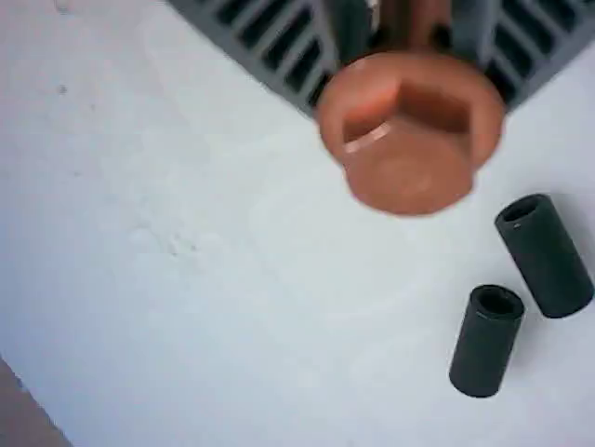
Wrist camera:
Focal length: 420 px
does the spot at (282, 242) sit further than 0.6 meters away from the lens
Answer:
nope
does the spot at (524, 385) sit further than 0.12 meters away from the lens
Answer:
yep
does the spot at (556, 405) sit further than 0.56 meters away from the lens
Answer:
nope
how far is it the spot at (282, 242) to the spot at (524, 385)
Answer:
17 centimeters
